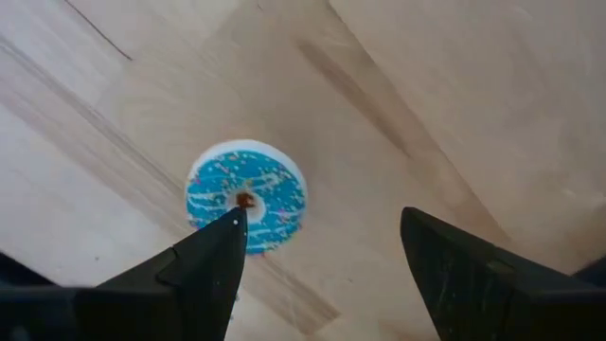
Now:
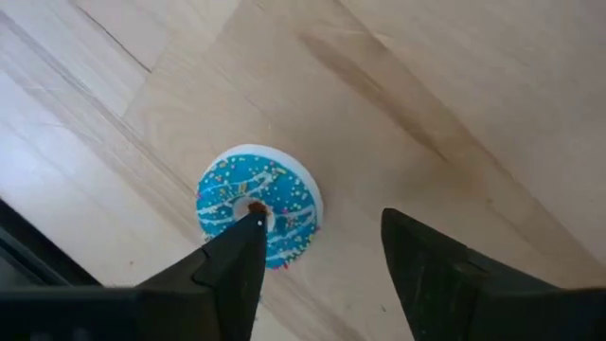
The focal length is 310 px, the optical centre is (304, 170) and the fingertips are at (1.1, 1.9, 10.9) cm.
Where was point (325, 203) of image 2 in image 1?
[310, 199]
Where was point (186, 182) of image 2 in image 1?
[166, 174]
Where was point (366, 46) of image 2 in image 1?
[357, 59]
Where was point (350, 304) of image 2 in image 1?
[323, 279]
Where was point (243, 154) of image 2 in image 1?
[251, 152]
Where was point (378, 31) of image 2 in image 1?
[368, 47]
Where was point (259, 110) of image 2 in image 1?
[251, 107]
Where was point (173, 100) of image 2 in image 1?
[157, 92]
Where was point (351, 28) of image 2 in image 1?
[345, 41]
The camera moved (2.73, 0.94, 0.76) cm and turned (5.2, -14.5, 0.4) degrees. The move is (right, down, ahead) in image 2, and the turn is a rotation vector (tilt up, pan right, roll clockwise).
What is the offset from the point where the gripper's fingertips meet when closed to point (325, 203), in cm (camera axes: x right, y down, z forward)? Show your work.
Match in image 1: (310, 199)
Lens distortion: small
Without the rotation = (310, 199) rotated by (-5.2, 14.5, -0.4) degrees = (392, 229)
Parallax in x = 392 - 325 = 67 px
Pixels from centre = 392 - 304 = 88 px
Depth = (focal length × move right - pixels from centre × move ahead) / parallax = (310 × 2.73 - 88 × 0.76) / 67 = (846.3 - 66.88) / 67 = 779.42 / 67 = 11.6 cm
Right of the camera = (x - centre x) × depth / focal length = (325 - 304) × 11.6 / 310 = 0.8 cm
Down from the camera = (y - centre y) × depth / focal length = (203 - 170) × 11.6 / 310 = 1.2 cm
Offset = (right, down, depth) - fingertips = (0.8, 1.2, 11.6) - (1.1, 1.9, 10.9) = (-0.3, -0.7, 0.7) cm
Between the fingers? maybe
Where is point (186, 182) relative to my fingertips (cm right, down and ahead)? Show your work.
Match in image 1: (166, 174)
Lens distortion: small
Without the rotation = (166, 174) rotated by (-5.2, 14.5, -0.4) degrees = (252, 202)
Parallax in x = 252 - 186 = 66 px
Pixels from centre = 252 - 304 = -52 px
Depth = (focal length × move right - pixels from centre × move ahead) / parallax = (310 × 2.73 - (-52) × 0.76) / 66 = (846.3 - (-39.52)) / 66 = 885.82 / 66 = 13.4 cm
Right of the camera = (x - centre x) × depth / focal length = (186 - 304) × 13.4 / 310 = -5.1 cm
Down from the camera = (y - centre y) × depth / focal length = (182 - 170) × 13.4 / 310 = 0.5 cm
Offset = (right, down, depth) - fingertips = (-5.1, 0.5, 13.4) - (1.1, 1.9, 10.9) = (-6.2, -1.4, 2.5) cm
Between the fingers? no
